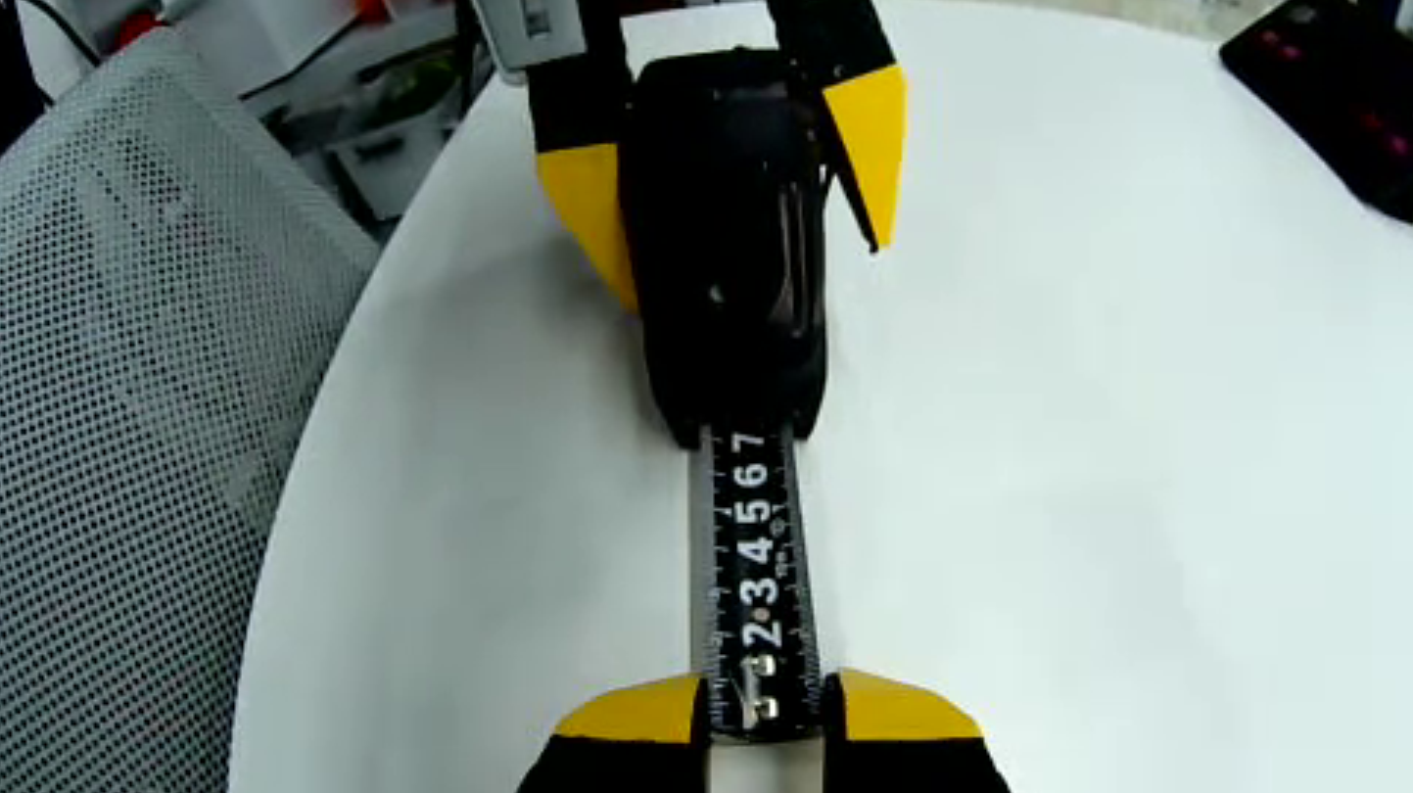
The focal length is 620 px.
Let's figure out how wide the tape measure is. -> 0.022 m
